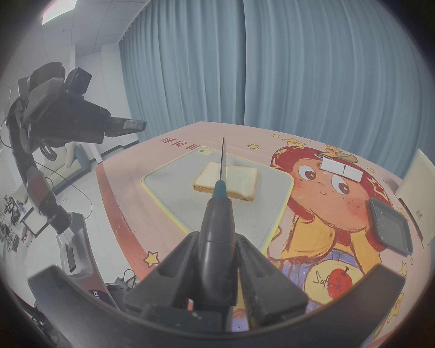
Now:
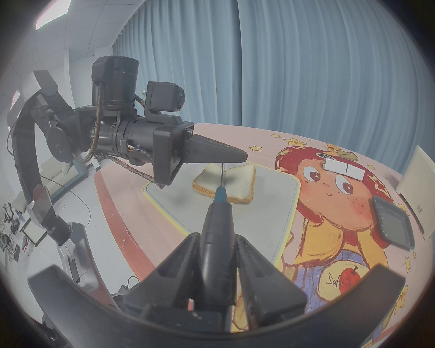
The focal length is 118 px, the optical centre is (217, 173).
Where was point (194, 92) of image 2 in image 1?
[198, 91]
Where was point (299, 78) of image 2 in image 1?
[302, 80]
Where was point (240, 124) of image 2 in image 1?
[242, 123]
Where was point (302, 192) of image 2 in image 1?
[295, 189]
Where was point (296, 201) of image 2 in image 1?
[287, 197]
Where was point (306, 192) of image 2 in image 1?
[299, 189]
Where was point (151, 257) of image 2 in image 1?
[143, 242]
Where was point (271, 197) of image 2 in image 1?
[262, 192]
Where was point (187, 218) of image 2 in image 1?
[179, 208]
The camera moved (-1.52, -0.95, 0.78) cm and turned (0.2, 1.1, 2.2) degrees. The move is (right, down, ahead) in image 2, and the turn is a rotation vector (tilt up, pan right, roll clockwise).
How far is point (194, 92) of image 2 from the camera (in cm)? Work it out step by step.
In image 1: (198, 91)
Lens distortion: too large to triangulate
Depth by eye ≈ 110.8 cm
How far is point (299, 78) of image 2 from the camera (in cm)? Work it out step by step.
In image 1: (302, 80)
Lens distortion: too large to triangulate
Depth by eye ≈ 57.5 cm
